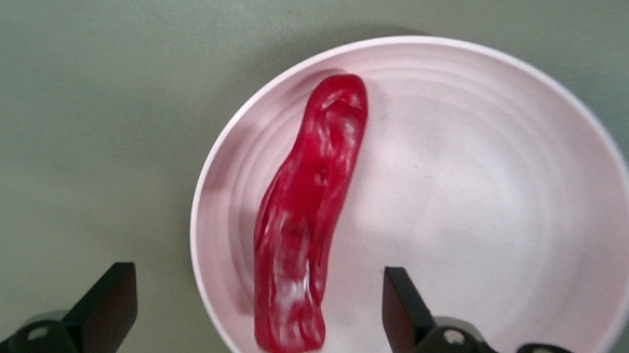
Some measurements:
finger-to-chili gap: 4.1 centimetres.
